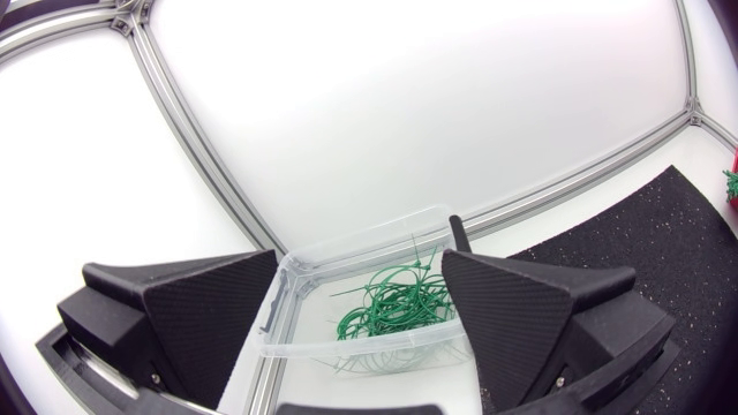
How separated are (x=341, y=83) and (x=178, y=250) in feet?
1.287

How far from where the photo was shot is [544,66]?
342mm

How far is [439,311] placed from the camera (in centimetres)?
35.7

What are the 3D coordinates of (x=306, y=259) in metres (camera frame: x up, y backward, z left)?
(-0.120, -0.418, 0.087)

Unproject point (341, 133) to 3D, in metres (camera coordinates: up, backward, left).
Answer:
(0.096, -0.447, 0.028)

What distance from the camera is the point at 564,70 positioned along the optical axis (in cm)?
33.7

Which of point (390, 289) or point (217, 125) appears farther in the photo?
point (217, 125)

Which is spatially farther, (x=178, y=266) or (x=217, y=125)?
(x=217, y=125)

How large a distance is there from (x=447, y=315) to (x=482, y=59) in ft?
1.346

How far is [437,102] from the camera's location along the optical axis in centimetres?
40.4

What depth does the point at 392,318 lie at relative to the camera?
351 millimetres

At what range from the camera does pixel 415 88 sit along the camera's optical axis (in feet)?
1.301

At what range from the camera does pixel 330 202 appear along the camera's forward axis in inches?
20.60

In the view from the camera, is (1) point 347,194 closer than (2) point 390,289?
No

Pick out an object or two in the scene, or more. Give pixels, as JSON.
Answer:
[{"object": "bin", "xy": [347, 259]}]

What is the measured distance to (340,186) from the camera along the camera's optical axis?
503mm

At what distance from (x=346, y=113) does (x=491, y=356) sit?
0.417 metres

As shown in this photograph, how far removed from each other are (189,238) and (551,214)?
27.02 inches
